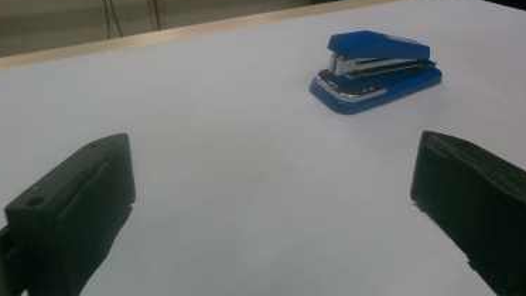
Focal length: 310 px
Query: How wide is the blue top cover where the fingers would close on it (centimeters)?
Result: About 2.2 cm.
Query: The blue stapler width (centimeters)?
Result: About 6.7 cm.
Query: Give the true size of the blue stapler along its longest axis. Report lengths in centimeters.
Result: About 11.8 cm.
